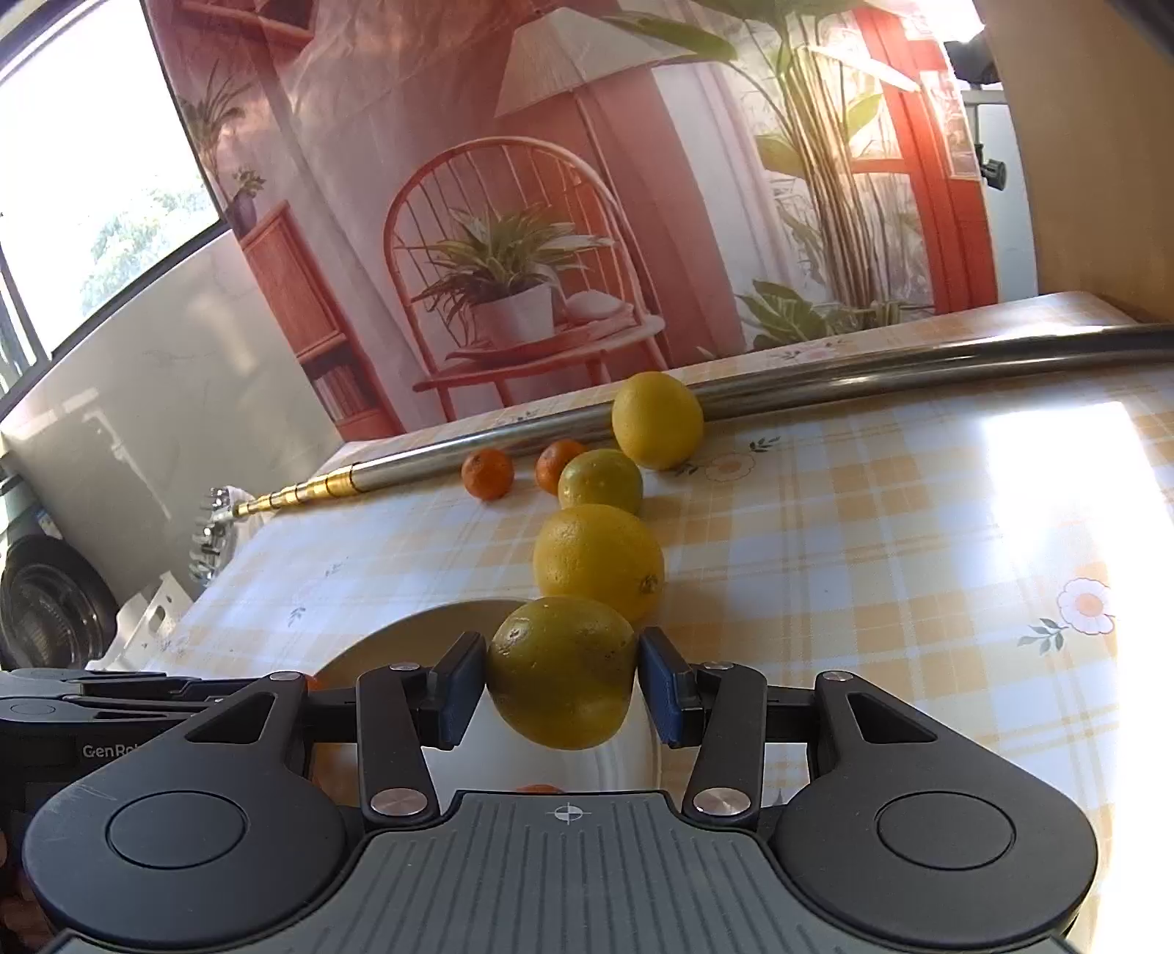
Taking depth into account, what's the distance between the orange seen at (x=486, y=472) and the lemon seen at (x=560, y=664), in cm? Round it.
27

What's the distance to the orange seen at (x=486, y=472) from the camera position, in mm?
382

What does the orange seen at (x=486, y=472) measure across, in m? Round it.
0.04

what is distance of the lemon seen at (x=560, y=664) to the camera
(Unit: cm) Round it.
12

